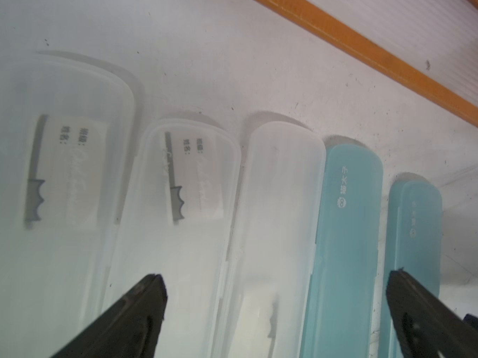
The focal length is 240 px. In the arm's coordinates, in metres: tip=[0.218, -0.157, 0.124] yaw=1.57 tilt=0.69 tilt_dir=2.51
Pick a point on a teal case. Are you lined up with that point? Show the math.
Teal case: at (347, 228)
Where the gripper would land if lowered vertically: (209, 223)
Gap right in the picture ~ 0.136 m
Gap up in the picture ~ -0.017 m
Picture right, in the arm's axes = (cos(yaw), sin(yaw)) = (cos(1.57), sin(1.57)) = (0.001, 1.000)
Picture up, in the arm's axes = (-sin(yaw), cos(yaw)) = (-1.000, 0.001)
Move = gap right * picture right + gap up * picture up = 0.136 * (0.001, 1.000) + (-0.017) * (-1.000, 0.001) = (0.017, 0.136) m
Goal = tip + move = (0.218, -0.157) + (0.017, 0.136) = (0.235, -0.021) m
Distance to move = sqrt(0.017**2 + 0.136**2) = 0.137 m
Lined up (within 0.02 m)? 0.137 >= 0.02, so no
